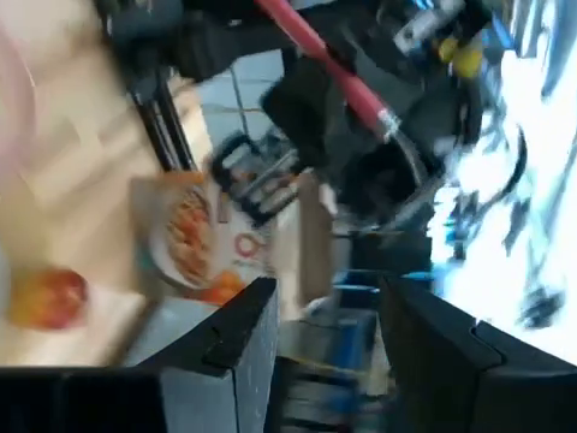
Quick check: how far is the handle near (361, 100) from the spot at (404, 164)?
approx 8.7 cm
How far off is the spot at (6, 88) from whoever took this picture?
The depth is 43.3 cm.
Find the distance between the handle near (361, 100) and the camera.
I'd estimate 20.4 cm.
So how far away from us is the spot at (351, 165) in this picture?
Roughly 25.4 cm from the viewpoint.
